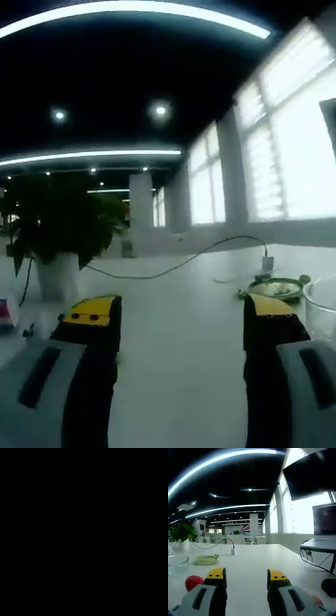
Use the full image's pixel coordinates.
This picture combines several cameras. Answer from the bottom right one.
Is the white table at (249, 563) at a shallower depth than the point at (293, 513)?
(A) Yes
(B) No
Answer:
A
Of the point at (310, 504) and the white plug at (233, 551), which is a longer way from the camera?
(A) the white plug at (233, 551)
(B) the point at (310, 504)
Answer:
B
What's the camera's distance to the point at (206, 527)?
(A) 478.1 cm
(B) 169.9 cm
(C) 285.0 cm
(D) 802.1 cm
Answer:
A
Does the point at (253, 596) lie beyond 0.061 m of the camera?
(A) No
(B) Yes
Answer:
B
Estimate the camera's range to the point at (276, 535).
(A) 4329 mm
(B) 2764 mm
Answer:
B
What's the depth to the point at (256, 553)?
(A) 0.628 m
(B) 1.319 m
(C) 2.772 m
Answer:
A
